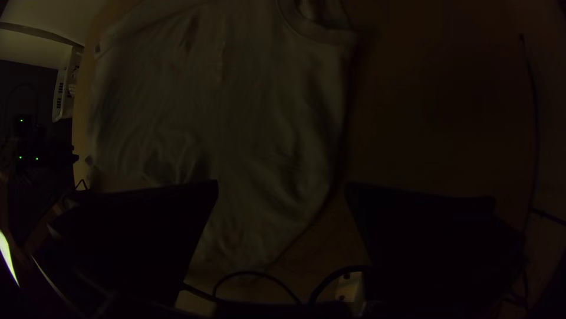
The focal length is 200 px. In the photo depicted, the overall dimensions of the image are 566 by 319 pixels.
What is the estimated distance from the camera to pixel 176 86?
255mm

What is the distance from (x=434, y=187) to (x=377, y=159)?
76 millimetres

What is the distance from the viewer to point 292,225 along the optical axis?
0.676 feet

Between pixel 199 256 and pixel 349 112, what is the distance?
28.1 cm

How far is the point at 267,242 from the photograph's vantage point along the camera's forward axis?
8.41 inches

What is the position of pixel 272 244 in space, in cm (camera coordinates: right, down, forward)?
(-1.1, 12.8, 21.2)

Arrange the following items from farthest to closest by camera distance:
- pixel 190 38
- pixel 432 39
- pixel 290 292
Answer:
pixel 190 38, pixel 290 292, pixel 432 39

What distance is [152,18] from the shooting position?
0.277 m

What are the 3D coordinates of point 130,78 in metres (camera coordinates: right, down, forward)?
(-0.291, -0.107, 0.297)

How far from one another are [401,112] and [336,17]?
4.94 inches

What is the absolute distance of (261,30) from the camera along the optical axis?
0.715ft

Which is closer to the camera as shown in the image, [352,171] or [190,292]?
[352,171]

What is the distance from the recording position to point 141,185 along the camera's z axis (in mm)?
278

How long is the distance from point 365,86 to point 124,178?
0.427 meters

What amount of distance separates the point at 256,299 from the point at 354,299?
0.445 feet

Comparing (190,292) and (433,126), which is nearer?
(433,126)

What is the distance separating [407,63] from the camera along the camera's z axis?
17.4 cm

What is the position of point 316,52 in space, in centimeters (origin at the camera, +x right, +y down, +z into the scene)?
(3.6, -8.5, 19.8)

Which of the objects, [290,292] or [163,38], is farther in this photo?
[163,38]

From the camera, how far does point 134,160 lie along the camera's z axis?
28.4 cm

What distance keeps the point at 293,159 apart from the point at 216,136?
0.097m

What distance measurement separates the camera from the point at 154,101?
0.884ft

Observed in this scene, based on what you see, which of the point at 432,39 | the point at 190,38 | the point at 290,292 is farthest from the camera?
the point at 190,38
